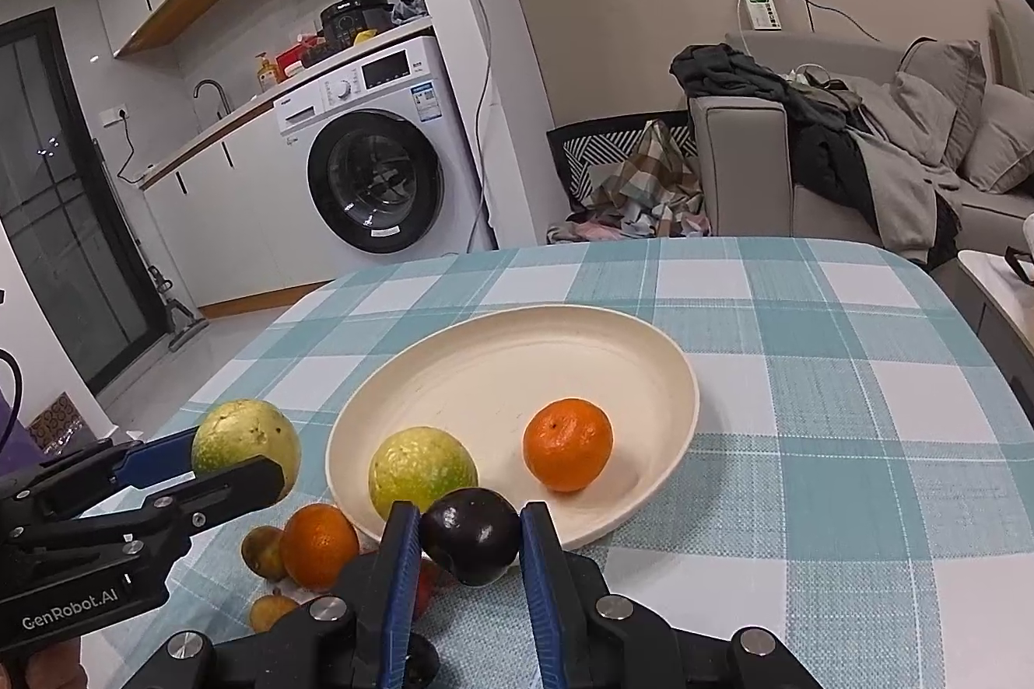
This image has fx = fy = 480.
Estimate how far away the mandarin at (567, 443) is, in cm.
20.5
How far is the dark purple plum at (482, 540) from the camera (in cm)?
12.2
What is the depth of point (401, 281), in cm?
51.3
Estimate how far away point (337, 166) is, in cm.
136.5
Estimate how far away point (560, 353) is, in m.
0.298
